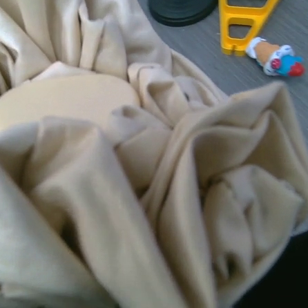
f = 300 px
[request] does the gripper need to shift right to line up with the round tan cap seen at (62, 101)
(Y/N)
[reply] N.
